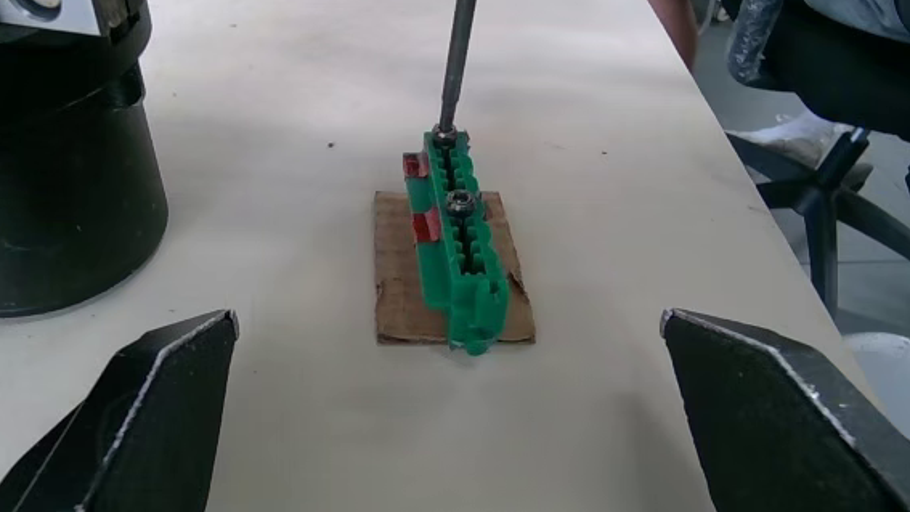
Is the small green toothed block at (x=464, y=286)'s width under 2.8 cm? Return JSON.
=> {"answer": true}
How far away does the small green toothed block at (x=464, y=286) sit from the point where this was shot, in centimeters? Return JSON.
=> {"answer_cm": 10.1}
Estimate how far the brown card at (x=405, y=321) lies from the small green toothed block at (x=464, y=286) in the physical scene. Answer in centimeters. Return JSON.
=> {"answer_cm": 1.5}
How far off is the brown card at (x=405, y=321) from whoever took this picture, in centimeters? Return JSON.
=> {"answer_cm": 11.2}
